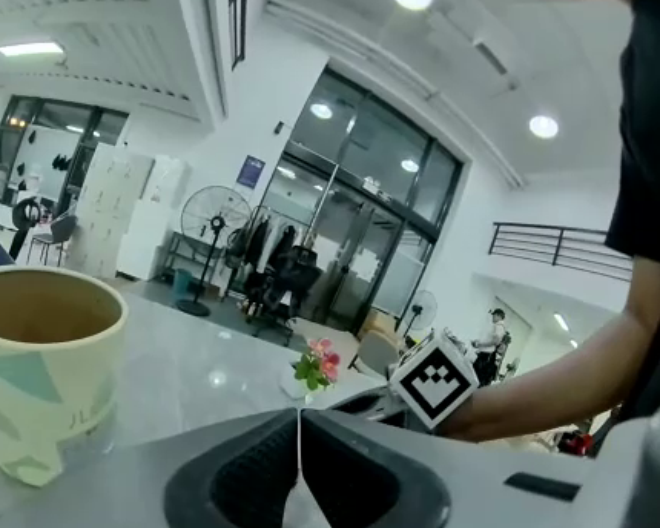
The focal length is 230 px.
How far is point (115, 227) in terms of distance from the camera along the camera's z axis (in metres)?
2.29

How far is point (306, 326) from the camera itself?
12.259 feet

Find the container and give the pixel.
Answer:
(42, 372)

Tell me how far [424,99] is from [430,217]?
2.35 metres

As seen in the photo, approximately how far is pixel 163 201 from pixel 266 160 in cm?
159.4

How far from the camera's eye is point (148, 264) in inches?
96.16

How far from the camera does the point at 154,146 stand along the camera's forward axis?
8.797ft

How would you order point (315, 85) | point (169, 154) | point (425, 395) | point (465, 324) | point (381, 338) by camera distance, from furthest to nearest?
point (465, 324) > point (315, 85) > point (169, 154) > point (381, 338) > point (425, 395)

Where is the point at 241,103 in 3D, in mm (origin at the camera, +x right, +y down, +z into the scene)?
(-1247, -2498, 3080)

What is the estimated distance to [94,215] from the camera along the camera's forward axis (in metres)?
2.15

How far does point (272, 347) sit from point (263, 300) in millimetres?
1912

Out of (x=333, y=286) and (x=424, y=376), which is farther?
(x=333, y=286)

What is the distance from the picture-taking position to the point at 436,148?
477.5 cm

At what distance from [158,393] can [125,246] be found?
3.13m

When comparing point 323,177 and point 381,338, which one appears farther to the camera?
point 323,177

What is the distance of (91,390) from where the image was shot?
0.12m

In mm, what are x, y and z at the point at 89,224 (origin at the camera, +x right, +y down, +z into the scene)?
(-3133, -659, 2136)

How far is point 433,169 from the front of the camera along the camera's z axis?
15.752 ft
